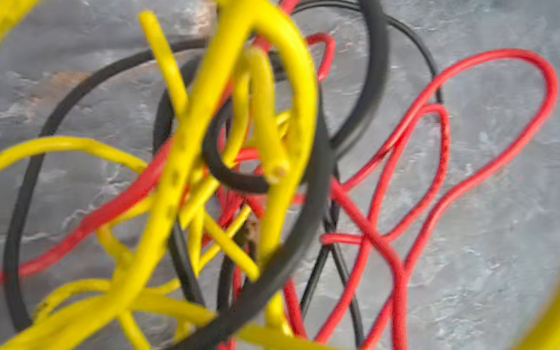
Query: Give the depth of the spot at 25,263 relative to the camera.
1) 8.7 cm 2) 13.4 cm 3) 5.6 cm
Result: 2
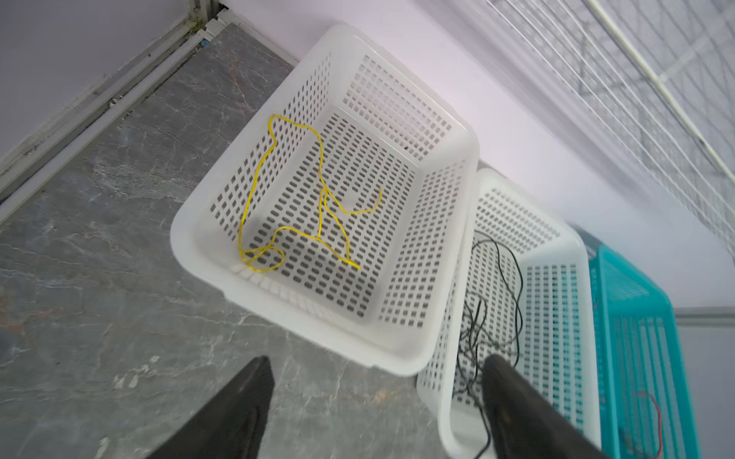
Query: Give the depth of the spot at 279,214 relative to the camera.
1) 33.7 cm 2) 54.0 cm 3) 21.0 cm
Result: 1
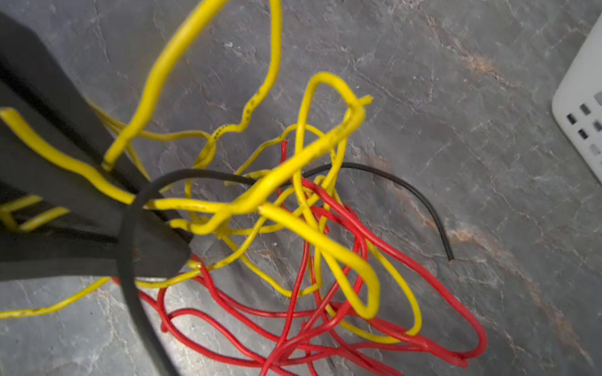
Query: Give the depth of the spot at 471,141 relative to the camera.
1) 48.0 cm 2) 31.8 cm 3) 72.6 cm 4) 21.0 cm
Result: 4
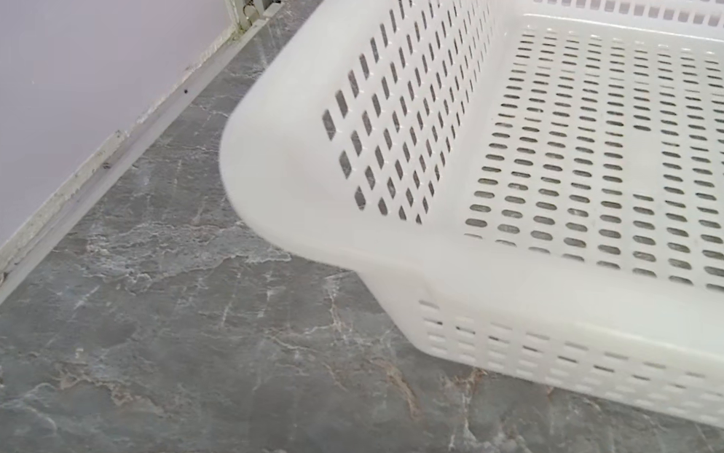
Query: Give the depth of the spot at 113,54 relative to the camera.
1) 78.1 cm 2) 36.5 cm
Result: 2
